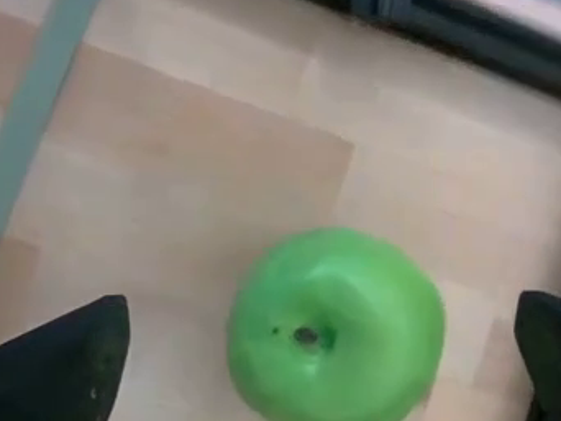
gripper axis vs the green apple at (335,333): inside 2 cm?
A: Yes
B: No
B
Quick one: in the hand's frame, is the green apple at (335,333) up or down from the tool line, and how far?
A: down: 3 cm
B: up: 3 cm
A
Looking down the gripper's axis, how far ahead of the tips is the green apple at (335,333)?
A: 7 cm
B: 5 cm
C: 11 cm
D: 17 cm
B
